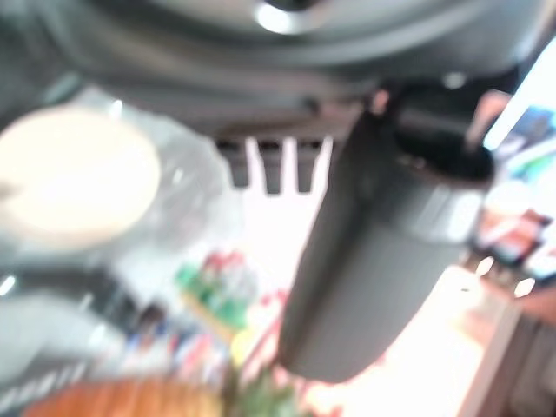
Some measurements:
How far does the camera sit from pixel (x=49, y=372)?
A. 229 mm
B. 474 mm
B

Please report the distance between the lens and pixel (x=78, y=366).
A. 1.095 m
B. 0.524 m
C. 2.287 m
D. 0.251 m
B

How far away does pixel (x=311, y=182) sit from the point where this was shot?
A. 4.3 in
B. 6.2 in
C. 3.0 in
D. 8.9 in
B

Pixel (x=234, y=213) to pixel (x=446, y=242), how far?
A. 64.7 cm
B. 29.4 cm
A

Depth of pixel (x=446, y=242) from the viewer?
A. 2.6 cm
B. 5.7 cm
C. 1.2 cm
B

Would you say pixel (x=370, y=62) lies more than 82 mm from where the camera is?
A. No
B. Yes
A

